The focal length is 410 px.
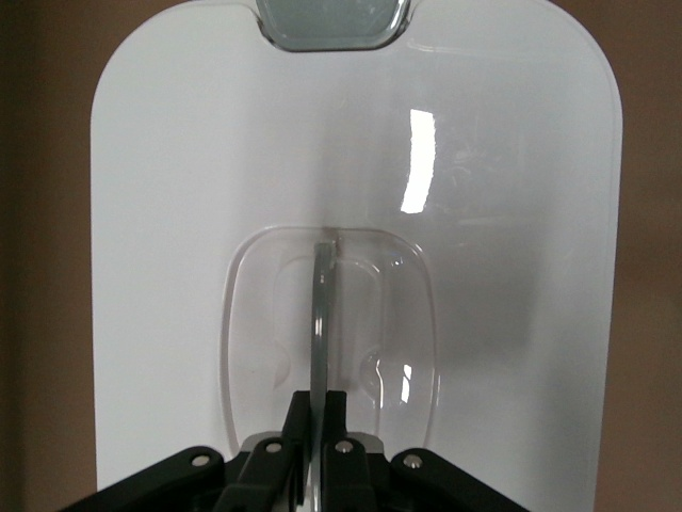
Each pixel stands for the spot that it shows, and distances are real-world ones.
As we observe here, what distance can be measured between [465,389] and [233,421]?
109mm

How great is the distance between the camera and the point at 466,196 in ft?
0.61

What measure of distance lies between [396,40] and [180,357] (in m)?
0.18

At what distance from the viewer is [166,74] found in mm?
185

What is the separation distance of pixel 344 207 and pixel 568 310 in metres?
0.11

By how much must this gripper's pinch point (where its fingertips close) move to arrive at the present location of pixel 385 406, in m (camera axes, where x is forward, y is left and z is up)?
(0.025, -0.029, -0.005)

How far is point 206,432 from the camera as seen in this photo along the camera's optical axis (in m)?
0.20

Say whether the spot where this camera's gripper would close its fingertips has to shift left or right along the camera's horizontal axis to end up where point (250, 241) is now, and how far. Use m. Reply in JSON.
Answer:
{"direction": "left", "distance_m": 0.033}

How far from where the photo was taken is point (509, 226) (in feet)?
0.61

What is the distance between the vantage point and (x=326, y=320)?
0.576 feet

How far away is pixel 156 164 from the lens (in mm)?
193

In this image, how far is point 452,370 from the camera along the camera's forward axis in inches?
7.58

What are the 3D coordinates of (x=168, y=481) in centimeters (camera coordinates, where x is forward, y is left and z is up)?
(10.1, 4.3, -5.4)

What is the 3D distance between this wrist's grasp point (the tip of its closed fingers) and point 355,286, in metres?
0.06

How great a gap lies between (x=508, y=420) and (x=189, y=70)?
0.715ft

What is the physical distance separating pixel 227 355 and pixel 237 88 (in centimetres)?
12.3

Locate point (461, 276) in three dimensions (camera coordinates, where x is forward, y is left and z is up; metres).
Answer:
(0.190, -0.054, -0.007)

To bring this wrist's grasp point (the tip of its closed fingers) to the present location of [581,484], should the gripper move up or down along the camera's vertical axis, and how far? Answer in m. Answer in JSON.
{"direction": "down", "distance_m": 0.044}

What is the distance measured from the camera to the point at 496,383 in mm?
192

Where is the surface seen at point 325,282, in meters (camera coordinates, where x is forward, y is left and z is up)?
(0.177, 0.008, -0.009)

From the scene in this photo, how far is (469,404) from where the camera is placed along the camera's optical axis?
0.630ft
